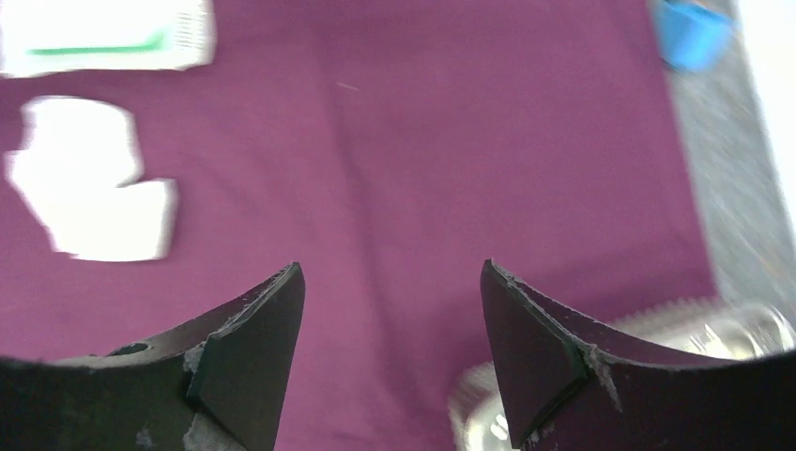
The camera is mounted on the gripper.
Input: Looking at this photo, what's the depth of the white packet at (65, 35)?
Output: 10.5 inches
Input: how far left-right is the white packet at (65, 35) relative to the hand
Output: Left: 8.6 inches
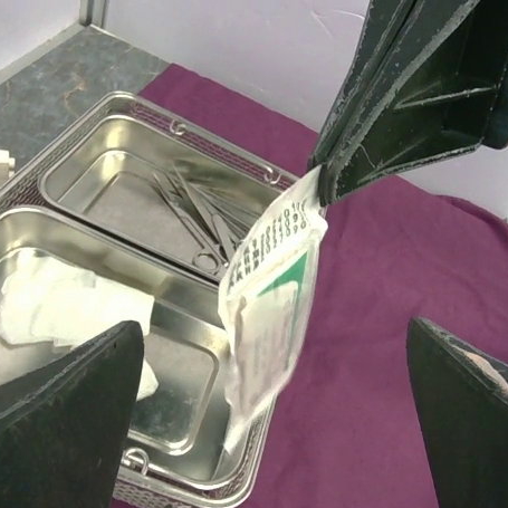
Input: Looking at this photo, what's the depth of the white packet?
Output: 5.7 inches
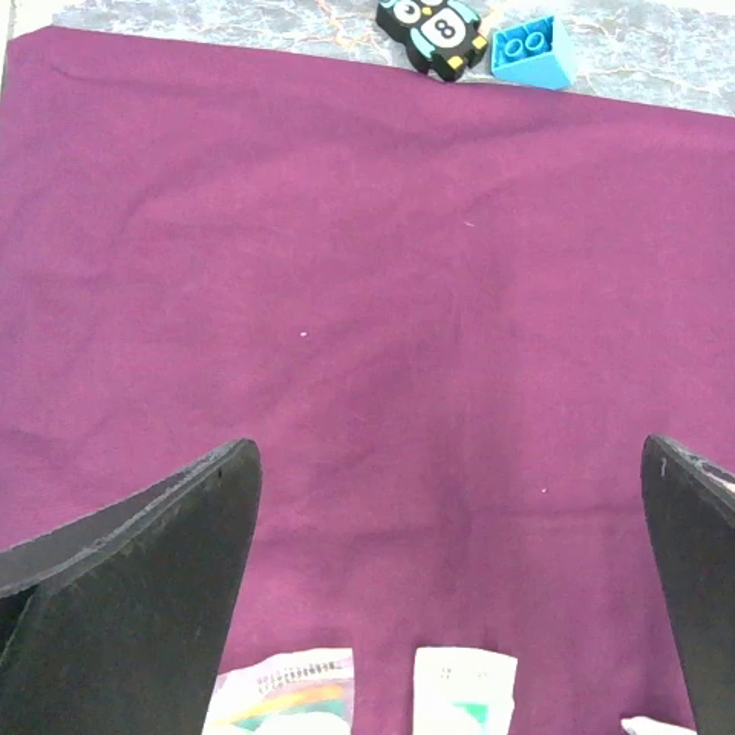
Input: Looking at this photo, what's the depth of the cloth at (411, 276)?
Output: 16.8 inches
